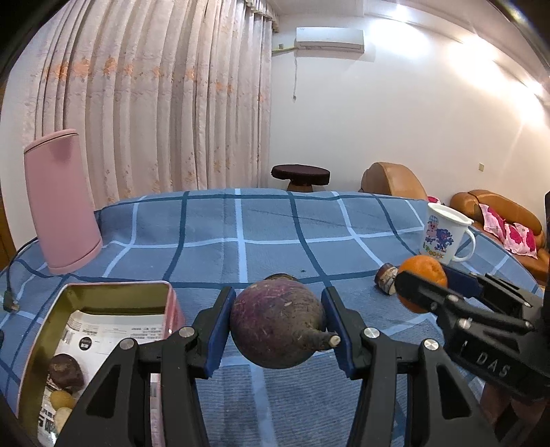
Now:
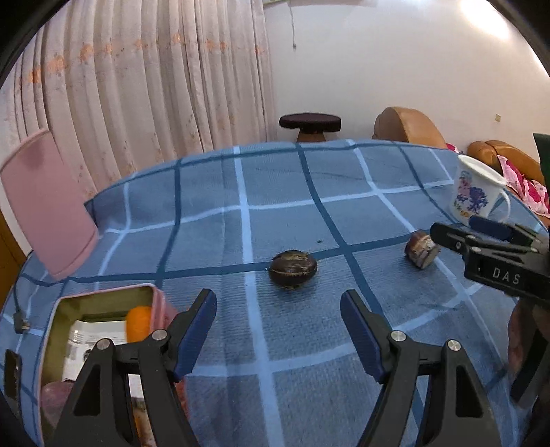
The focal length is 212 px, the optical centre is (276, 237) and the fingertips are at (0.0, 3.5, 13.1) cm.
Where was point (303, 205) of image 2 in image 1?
[290, 243]
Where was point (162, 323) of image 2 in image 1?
[173, 320]
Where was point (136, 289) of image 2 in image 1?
[150, 285]
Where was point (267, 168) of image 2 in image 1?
[262, 210]
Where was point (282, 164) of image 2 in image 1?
[274, 208]
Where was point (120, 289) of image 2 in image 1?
[134, 283]
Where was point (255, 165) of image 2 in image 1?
[252, 206]
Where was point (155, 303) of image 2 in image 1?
[168, 300]
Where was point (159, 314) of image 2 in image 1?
[170, 311]
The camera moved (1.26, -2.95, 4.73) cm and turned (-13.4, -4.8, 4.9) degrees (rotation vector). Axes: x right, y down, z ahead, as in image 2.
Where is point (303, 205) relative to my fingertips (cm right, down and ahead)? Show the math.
Match in image 1: (290, 243)
Lens distortion: small
With the camera's turn undone = (290, 243) rotated by (13.4, 4.8, -4.9) degrees = (307, 191)
Disparity in y = 191 − 205 = -14 px
Pixels from centre = 191 − 237 = -46 px
Depth = (focal length × move down − pixels from centre × move ahead) ÷ disparity = (212 × (-2.95) − (-46) × 4.73) ÷ (-14) = (-625.4 − (-217.58)) ÷ (-14) = -407.82 ÷ (-14) = 29.1 cm
Right of the camera ≈ 3.6 cm
Down from the camera ≈ -4.5 cm
Offset = (right, down, depth) − fingertips = (3.6, -4.5, 29.1) − (0.0, 3.5, 13.1) = (3.6, -8.0, 16.0) cm
If I closed now, would that point be between the fingertips? no
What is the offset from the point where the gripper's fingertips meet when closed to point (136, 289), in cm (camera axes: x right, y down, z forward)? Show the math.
Match in image 1: (150, 285)
Lens distortion: significant, but it mostly cancels in the depth
With the camera's turn undone = (150, 285) rotated by (13.4, 4.8, -4.9) degrees = (178, 243)
Disparity in y = 243 − 289 = -46 px
Pixels from centre = 243 − 237 = 6 px
Depth = (focal length × move down − pixels from centre × move ahead) ÷ disparity = (212 × (-2.95) − 6 × 4.73) ÷ (-46) = (-625.4 − 28.38) ÷ (-46) = -653.78 ÷ (-46) = 14.2 cm
Right of the camera ≈ -11.5 cm
Down from the camera ≈ 4.2 cm
Offset = (right, down, depth) − fingertips = (-11.5, 4.2, 14.2) − (0.0, 3.5, 13.1) = (-11.5, 0.7, 1.1) cm
If I closed now, would that point be between the fingertips? no
